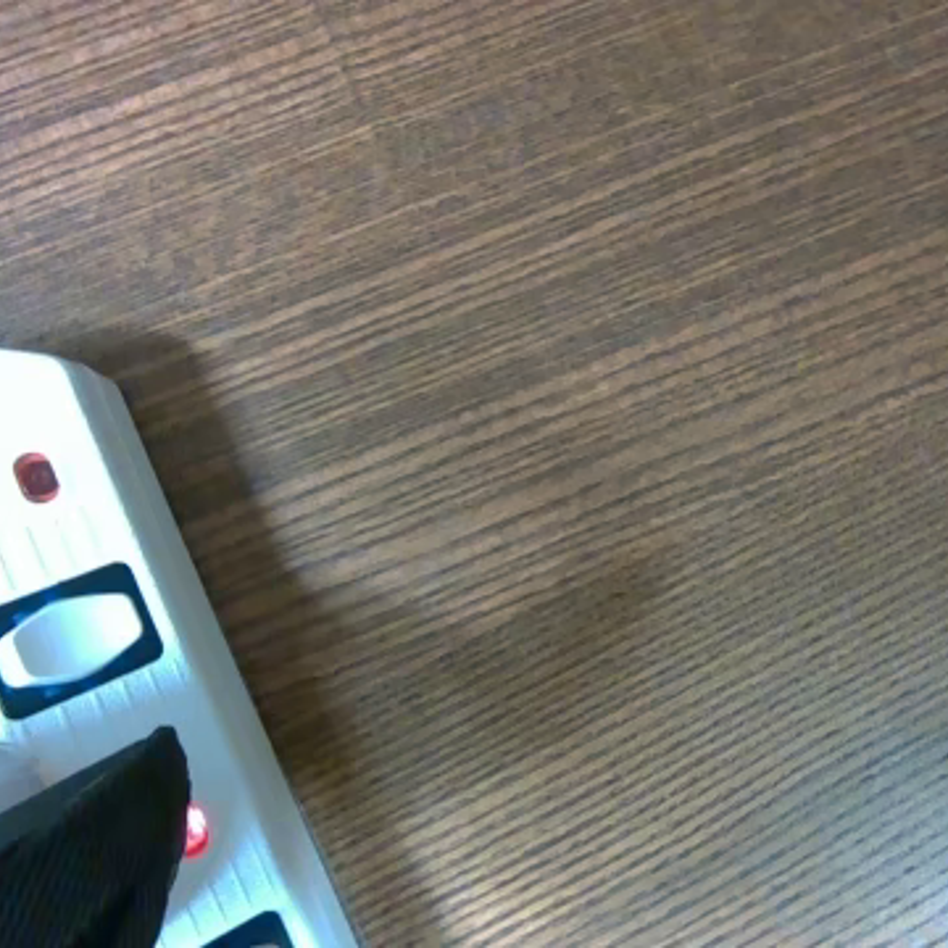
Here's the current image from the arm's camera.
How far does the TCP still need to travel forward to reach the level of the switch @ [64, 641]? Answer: Roughly 2.5 centimeters.
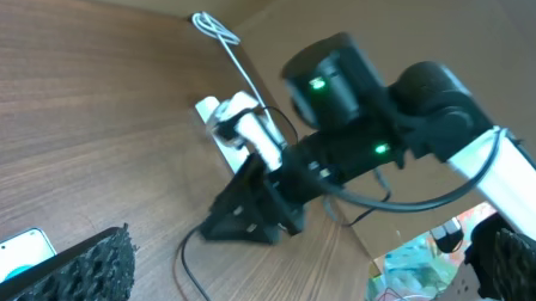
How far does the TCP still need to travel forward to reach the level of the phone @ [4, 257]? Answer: Roughly 15.9 centimeters.
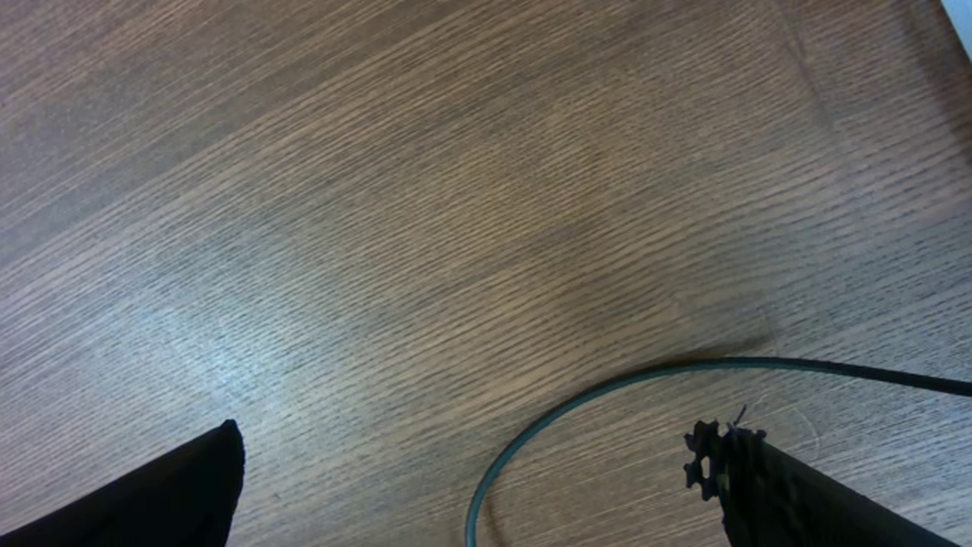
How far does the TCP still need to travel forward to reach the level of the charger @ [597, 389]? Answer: Roughly 8.4 centimeters.
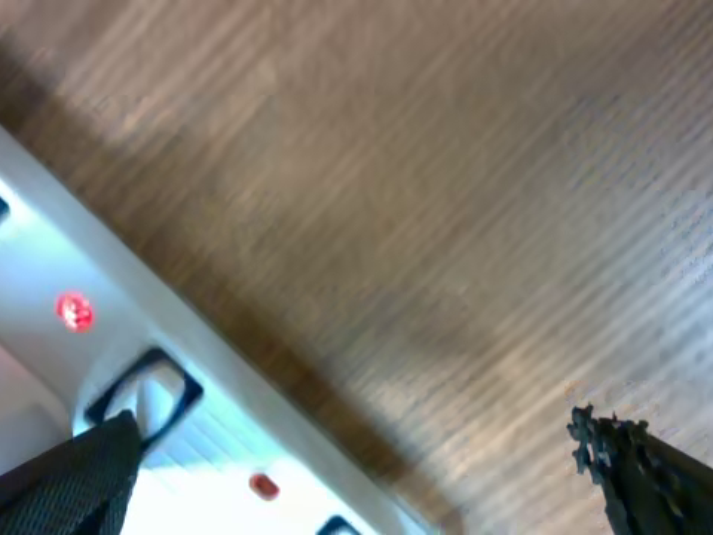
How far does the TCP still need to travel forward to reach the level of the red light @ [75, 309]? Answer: Roughly 1.3 centimeters.
